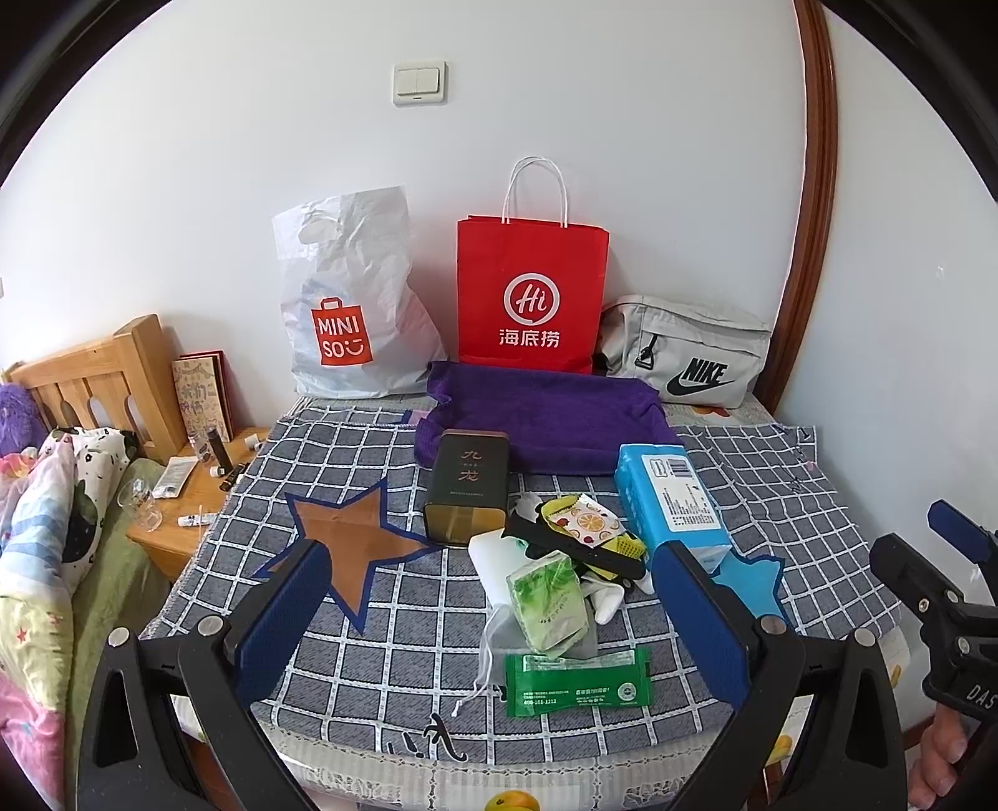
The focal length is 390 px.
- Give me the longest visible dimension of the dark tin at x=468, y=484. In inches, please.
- Approximately 5.0 inches
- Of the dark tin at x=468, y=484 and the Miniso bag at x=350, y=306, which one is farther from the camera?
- The Miniso bag
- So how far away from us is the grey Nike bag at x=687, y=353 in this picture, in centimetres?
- Approximately 58.7 centimetres
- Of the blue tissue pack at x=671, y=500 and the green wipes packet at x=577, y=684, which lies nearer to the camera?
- The green wipes packet
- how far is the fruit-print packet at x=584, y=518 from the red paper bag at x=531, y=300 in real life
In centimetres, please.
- Approximately 34.9 centimetres
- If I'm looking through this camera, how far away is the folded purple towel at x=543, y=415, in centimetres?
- Approximately 57.4 centimetres
